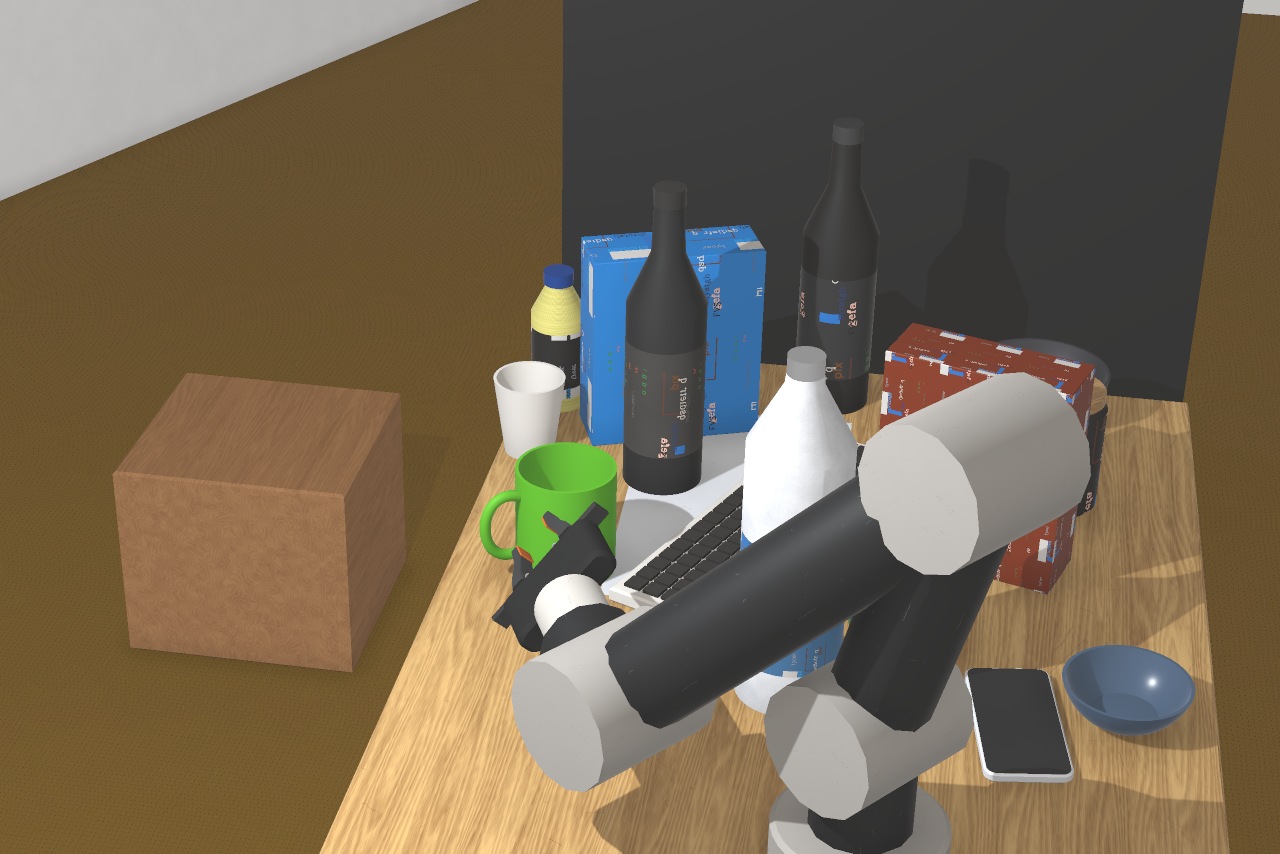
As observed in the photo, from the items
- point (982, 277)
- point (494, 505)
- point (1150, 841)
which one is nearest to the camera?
point (1150, 841)

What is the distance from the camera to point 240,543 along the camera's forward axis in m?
3.443

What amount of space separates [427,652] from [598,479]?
0.773 feet

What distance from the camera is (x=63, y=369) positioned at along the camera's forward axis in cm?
437.7

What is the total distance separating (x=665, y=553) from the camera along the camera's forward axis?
2080 mm

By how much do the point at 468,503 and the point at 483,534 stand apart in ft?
6.389

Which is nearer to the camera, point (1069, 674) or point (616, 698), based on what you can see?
point (616, 698)

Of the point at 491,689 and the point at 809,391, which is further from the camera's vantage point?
the point at 491,689

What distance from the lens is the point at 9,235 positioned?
16.092 feet

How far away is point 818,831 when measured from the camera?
1702mm

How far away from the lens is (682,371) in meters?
2.143

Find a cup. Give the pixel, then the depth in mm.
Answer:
(528, 404), 2217 mm

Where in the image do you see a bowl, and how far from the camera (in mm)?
[1127, 688], 1929 mm

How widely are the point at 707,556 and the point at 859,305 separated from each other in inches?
14.14

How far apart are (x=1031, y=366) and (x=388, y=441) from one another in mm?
1758

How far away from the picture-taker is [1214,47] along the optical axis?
7.726 feet

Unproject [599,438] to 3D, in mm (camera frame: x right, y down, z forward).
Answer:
(-40, 11, 2281)

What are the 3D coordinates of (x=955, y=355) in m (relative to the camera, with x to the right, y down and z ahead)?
(0.276, -0.063, 2.029)

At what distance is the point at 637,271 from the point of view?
2202 millimetres
